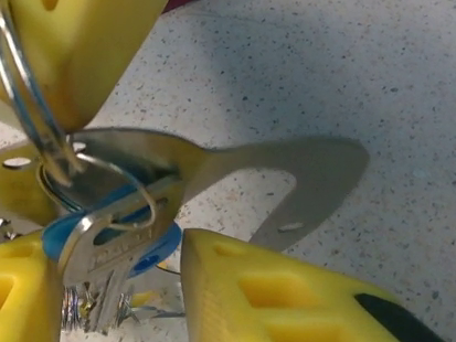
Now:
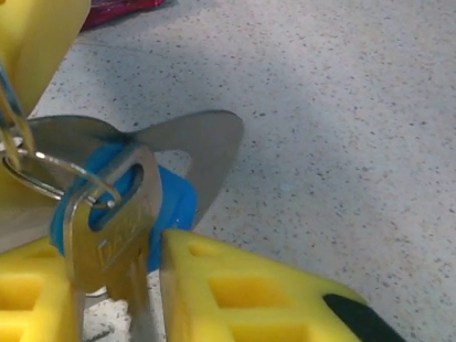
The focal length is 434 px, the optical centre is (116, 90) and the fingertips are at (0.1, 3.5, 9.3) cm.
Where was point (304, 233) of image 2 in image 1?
[441, 227]
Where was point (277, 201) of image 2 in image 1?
[409, 189]
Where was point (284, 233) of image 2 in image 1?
[415, 225]
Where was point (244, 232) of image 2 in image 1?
[365, 220]
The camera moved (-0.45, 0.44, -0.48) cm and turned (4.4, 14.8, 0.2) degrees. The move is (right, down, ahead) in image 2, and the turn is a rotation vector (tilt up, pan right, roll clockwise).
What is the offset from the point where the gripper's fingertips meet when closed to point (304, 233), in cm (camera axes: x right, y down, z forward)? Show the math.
Same point in image 1: (441, 227)
Lens distortion: small
Corrected for the turn = (441, 227) rotated by (-4.4, -14.8, -0.2) degrees = (298, 242)
Shift in y = 242 − 233 = 9 px, too small to triangulate
Depth ≈ 28.9 cm
Right of the camera = (x − centre x) × depth ÷ focal length = (304 − 116) × 28.9 ÷ 434 = 12.5 cm
Down from the camera = (y − centre y) × depth ÷ focal length = (233 − 90) × 28.9 ÷ 434 = 9.5 cm
Offset = (right, down, depth) − fingertips = (12.5, 9.5, 28.9) − (0.1, 3.5, 9.3) = (12.4, 6.0, 19.6) cm
Between the fingers? no
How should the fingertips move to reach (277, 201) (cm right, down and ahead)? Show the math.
Same point in image 1: (409, 189)
Lens distortion: small
Corrected for the turn = (409, 189) rotated by (-4.4, -14.8, -0.2) degrees = (271, 209)
Shift in y = 209 − 201 = 8 px, too small to triangulate
Depth ≈ 30.2 cm
Right of the camera = (x − centre x) × depth ÷ focal length = (277 − 116) × 30.2 ÷ 434 = 11.2 cm
Down from the camera = (y − centre y) × depth ÷ focal length = (201 − 90) × 30.2 ÷ 434 = 7.7 cm
Offset = (right, down, depth) − fingertips = (11.2, 7.7, 30.2) − (0.1, 3.5, 9.3) = (11.1, 4.2, 20.9) cm
Between the fingers? no
